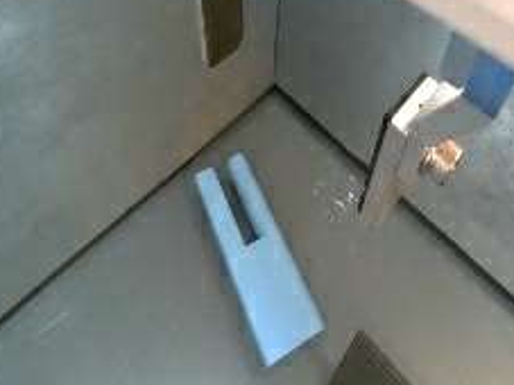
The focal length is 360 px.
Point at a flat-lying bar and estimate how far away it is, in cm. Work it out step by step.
Pixel: (259, 259)
Endpoints: (226, 270), (285, 247)
Size in pixels = sqrt((285 - 226)^2 + (270 - 247)^2) = 63 px
Real size ≈ 5.1 cm
Distance from the camera = focal length * real size / size in pixels = 360 * 5.1 / 63 = 29.1 cm
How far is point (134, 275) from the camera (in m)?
0.308
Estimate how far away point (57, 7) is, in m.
0.295
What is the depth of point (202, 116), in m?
0.368
